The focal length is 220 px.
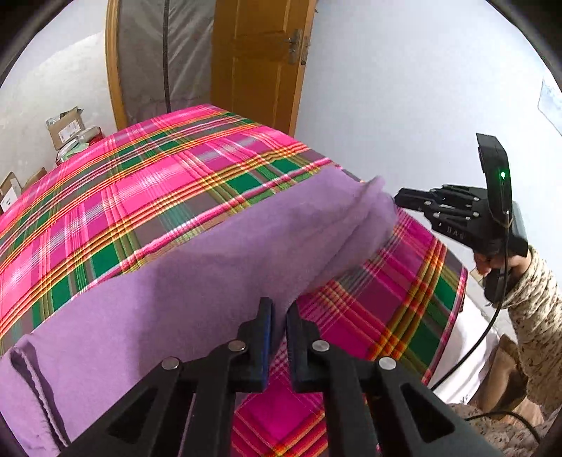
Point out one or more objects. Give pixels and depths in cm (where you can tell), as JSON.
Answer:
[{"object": "door", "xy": [260, 60]}, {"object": "plaid-covered bed", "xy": [148, 183], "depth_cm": 26.3}, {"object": "purple cloth", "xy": [197, 281], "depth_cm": 16.2}, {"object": "sleeve", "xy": [534, 299]}]

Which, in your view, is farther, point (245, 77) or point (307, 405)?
point (245, 77)

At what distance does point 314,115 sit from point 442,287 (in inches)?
48.39

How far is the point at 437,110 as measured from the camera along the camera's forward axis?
572mm

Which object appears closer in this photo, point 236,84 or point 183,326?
point 183,326

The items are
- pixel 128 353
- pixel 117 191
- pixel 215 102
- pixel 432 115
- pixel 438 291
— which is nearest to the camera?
pixel 128 353

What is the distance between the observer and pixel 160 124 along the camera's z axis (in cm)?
41.5

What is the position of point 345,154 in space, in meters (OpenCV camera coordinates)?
(0.370, -0.515, 1.085)

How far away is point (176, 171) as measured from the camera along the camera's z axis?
286 mm

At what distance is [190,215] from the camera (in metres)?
0.23

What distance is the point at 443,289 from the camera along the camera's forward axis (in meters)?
0.20

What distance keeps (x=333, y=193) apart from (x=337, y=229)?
0.07m

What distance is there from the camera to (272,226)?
20.7 cm

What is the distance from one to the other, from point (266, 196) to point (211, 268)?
0.13m

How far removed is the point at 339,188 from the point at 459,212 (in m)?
0.15

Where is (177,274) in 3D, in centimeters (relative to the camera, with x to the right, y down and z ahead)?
(-8.3, 2.2, 16.3)

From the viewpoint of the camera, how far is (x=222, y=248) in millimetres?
184

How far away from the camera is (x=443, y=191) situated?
0.21 metres
